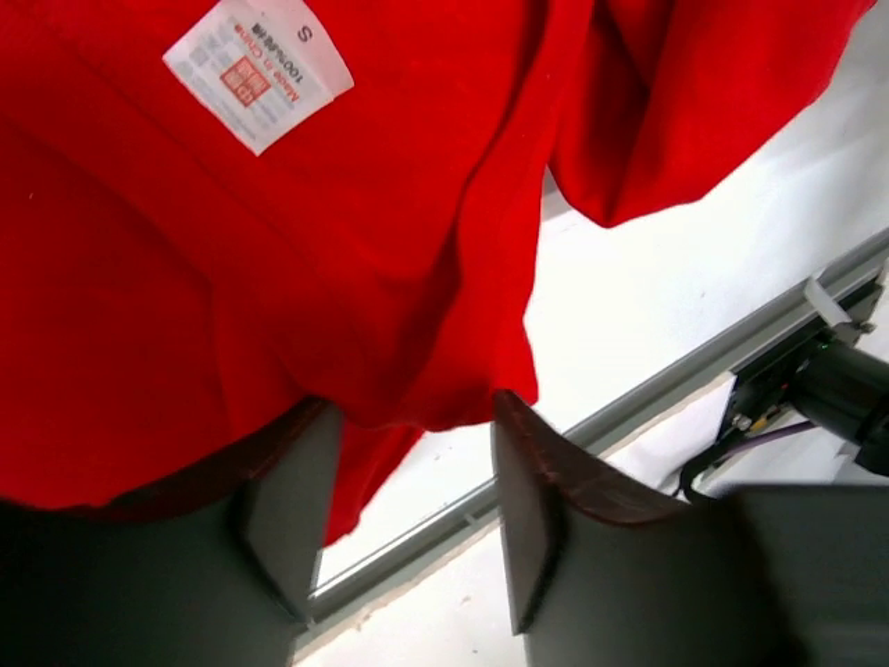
Q1. Find the white size label and give the pixel. Don't guess: give 'N/A' if it isn't shown.
A1. 257,71

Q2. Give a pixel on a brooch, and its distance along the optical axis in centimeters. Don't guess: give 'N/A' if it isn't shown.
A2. N/A

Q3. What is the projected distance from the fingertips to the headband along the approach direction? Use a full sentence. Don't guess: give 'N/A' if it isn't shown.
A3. N/A

